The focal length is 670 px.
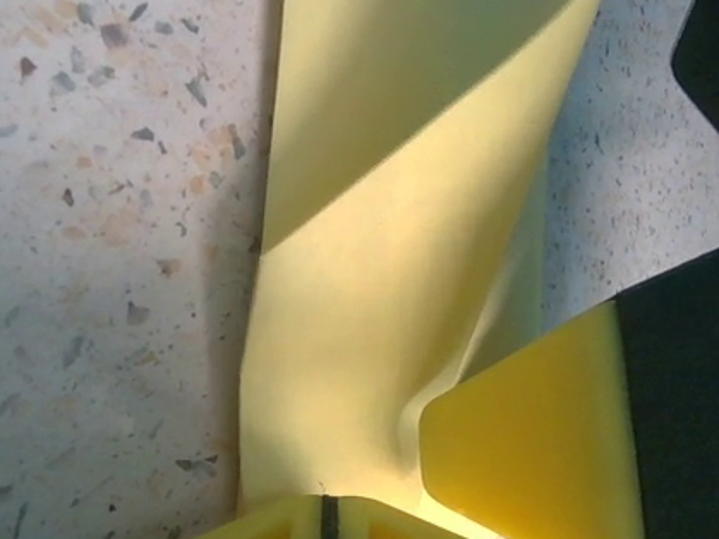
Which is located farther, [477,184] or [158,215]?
[477,184]

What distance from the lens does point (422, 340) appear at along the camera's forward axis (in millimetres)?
115

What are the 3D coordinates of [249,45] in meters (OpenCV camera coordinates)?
(-0.015, -0.031, 0.093)

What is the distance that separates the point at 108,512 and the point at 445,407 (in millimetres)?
50

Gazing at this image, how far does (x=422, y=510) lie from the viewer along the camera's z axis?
11.7 cm

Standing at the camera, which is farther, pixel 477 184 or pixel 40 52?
pixel 477 184

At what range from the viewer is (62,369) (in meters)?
0.07

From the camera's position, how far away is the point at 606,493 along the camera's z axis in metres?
0.08

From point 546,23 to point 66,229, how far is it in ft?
0.33

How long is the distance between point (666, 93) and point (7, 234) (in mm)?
232

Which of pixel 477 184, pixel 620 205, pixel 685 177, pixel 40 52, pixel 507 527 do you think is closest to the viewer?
pixel 40 52

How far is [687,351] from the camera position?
0.265 feet

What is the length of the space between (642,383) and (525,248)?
0.230 ft

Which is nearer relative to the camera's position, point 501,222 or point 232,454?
point 232,454

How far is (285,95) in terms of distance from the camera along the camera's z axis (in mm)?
97

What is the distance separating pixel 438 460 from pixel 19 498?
5.9cm

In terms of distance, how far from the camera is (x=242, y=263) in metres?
0.09

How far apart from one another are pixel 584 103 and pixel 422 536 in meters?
0.14

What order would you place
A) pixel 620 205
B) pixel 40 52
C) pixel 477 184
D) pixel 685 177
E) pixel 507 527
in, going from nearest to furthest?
1. pixel 40 52
2. pixel 507 527
3. pixel 477 184
4. pixel 620 205
5. pixel 685 177

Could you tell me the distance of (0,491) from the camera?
0.07 m

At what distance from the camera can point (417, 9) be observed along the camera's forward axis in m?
0.12

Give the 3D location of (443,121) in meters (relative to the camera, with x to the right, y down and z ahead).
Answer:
(0.014, -0.025, 0.114)

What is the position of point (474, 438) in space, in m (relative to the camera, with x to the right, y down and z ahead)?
(0.016, 0.024, 0.097)
